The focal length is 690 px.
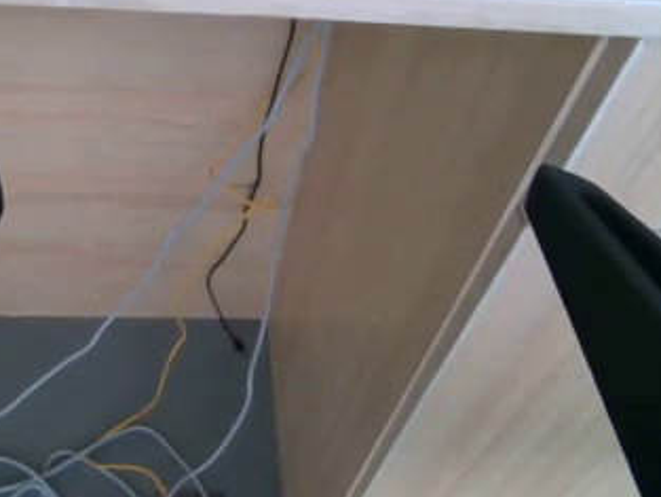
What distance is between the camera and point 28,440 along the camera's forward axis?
3.672 ft

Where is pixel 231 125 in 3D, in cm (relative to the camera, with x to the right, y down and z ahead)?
(-14.3, -17.4, 98.5)

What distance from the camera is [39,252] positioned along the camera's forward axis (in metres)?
1.130

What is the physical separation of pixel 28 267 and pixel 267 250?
1.357ft

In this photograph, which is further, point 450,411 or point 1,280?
point 1,280

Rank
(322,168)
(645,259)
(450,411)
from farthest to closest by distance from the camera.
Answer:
1. (322,168)
2. (450,411)
3. (645,259)

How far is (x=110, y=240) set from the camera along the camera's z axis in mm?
1129

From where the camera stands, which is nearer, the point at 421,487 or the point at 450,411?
the point at 450,411

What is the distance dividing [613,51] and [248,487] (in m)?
0.973

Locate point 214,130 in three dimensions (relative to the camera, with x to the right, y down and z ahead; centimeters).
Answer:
(-16.8, -16.9, 98.7)

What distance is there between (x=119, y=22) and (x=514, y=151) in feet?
1.932

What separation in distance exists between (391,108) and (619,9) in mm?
365

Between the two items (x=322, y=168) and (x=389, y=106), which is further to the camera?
(x=322, y=168)

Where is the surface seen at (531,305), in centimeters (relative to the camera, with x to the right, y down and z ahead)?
(12.9, 3.7, 49.5)

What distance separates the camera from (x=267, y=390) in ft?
4.120

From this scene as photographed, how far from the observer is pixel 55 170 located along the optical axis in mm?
1002

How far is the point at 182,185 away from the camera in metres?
1.058

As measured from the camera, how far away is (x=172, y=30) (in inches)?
33.93

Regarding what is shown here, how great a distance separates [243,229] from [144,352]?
1.011ft

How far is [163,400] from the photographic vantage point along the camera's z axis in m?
1.203

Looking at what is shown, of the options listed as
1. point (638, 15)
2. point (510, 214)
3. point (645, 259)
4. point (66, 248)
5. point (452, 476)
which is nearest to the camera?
point (645, 259)

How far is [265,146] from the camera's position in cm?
101.5

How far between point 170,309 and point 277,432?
0.296 m
